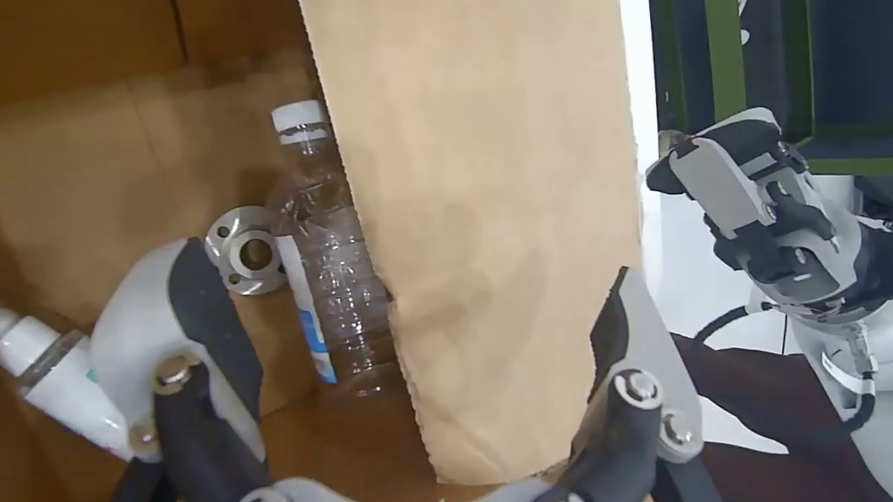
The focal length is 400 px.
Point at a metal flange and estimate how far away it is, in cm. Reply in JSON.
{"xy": [246, 249], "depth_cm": 23.7}
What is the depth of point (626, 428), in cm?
7.3
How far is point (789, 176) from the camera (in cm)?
20.3
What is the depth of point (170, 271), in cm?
9.1
